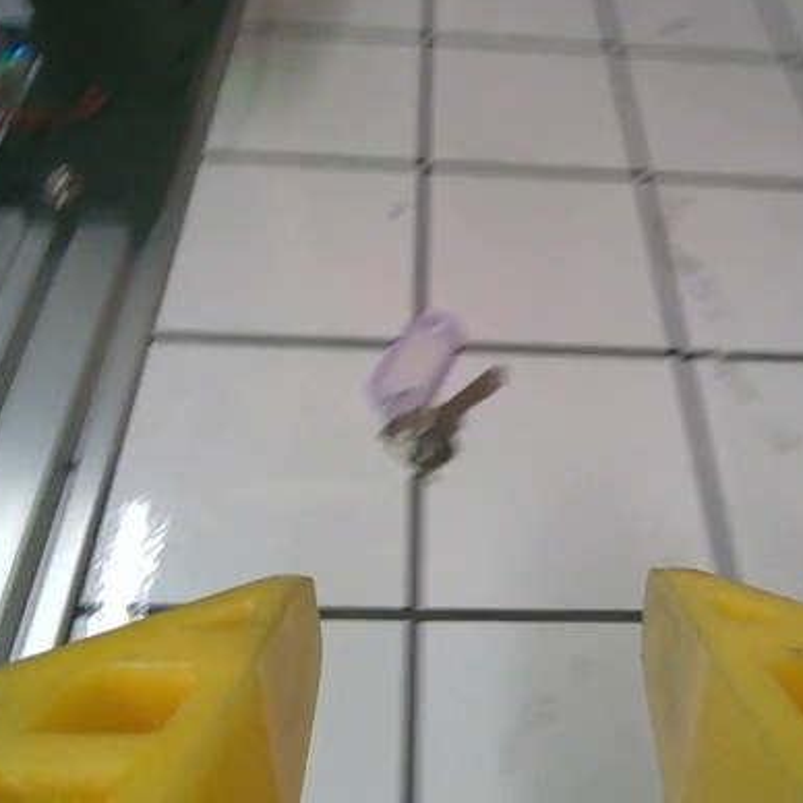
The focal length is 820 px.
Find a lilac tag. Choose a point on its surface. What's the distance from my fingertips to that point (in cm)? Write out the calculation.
Where the fingertips would meet: pixel (483, 616), depth ≈ 9.3 cm
Lilac tag: pixel (412, 369), depth ≈ 29.7 cm
Ahead = object depth - fingertip depth = 29.7 - 9.3 = 20.4 cm
Right of the fingertips ≈ -2.1 cm
Down from the fingertips ≈ -1.5 cm
Straight-line distance = √(ahead² + right² + down²) = √(20.4² + (-2.1)² + (-1.5)²) = 20.6 cm
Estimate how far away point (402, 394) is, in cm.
28.9
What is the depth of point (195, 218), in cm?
33.7
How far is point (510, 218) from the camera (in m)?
0.351
